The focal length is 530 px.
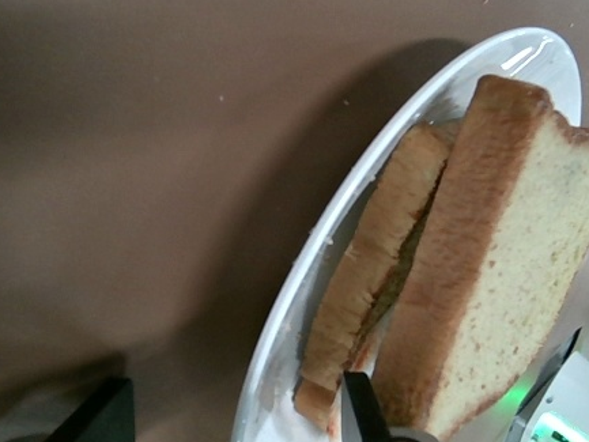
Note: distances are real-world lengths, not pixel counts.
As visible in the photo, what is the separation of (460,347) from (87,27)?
0.125 m

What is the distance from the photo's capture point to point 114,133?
11.4 cm

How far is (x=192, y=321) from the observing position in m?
0.157

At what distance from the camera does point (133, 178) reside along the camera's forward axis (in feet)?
0.400

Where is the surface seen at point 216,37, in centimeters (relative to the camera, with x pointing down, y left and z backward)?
(-4.4, 1.9, -12.3)

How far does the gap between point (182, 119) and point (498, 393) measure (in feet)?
0.515

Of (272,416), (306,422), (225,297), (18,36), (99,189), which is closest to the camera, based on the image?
(18,36)

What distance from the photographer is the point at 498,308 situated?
16.6 centimetres

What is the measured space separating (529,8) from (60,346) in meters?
0.237

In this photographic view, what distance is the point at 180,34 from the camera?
116mm

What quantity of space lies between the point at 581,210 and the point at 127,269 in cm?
16.7

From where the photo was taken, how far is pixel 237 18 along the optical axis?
4.93 inches

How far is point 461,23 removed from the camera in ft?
0.664

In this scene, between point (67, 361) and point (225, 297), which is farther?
point (225, 297)

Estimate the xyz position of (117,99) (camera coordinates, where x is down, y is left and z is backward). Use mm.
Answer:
(-26, 38, -111)

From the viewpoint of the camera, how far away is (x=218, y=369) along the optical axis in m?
0.175

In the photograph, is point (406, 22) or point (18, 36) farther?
point (406, 22)

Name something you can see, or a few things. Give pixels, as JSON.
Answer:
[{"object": "plate", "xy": [278, 369]}]
